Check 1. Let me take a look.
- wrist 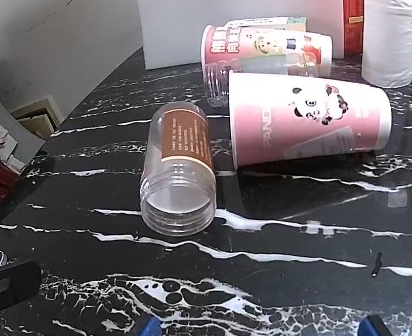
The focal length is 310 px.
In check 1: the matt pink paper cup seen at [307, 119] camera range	0.25 metres
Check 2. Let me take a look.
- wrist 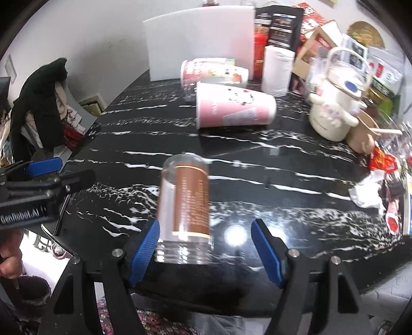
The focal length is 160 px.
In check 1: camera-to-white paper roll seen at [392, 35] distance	0.32 metres
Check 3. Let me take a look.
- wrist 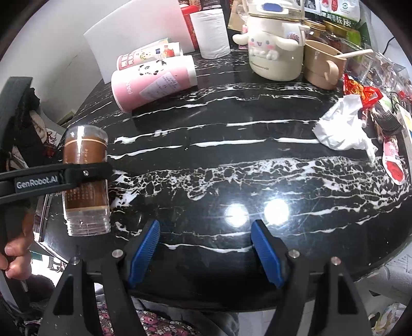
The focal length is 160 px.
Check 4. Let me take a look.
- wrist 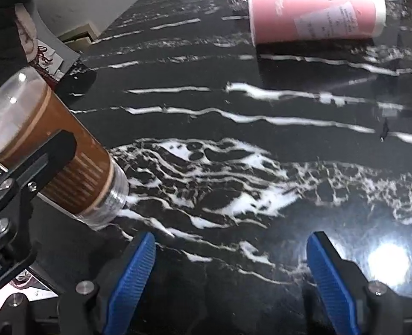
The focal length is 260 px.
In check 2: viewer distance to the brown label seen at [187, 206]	0.15 metres
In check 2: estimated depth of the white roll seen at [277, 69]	0.29 metres
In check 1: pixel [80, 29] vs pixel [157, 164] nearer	pixel [157, 164]
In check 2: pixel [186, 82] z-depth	0.34 metres
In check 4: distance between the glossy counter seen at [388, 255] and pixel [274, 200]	0.08 metres
